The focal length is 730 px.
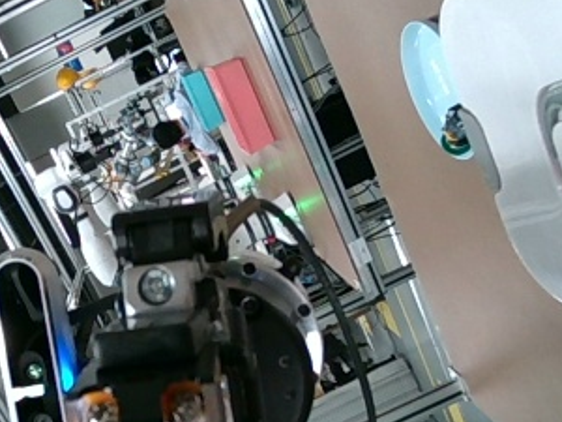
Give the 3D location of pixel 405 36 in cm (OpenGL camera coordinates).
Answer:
(15.4, 21.7, -96.6)

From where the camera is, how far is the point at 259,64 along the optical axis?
2372 millimetres

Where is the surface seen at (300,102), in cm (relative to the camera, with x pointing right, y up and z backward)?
(5.2, 31.5, -220.3)

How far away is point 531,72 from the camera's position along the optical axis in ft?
1.41

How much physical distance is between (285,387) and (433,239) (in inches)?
43.11

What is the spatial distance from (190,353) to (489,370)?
1308 millimetres

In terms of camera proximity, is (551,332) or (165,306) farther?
(551,332)

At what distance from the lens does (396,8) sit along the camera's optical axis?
40.97 inches

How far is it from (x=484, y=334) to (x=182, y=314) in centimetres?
121.2

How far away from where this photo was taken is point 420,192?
129.5 centimetres

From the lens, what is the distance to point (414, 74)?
0.98m

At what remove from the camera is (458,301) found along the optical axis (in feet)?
4.48

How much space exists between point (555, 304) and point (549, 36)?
24.49 inches

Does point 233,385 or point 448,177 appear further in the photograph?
point 448,177

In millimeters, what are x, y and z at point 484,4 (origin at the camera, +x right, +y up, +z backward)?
(114, 116, -443)

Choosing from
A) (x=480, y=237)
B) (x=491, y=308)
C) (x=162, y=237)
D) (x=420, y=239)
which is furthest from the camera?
(x=420, y=239)

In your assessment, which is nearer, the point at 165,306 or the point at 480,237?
the point at 165,306

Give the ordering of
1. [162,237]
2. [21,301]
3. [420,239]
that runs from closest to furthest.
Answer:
[162,237] < [21,301] < [420,239]

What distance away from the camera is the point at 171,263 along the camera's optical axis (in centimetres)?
17.5

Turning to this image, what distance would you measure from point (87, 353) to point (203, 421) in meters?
0.16

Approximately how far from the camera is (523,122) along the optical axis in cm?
46.5

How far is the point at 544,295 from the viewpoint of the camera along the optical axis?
3.199ft

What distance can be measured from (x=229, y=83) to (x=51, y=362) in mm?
2530
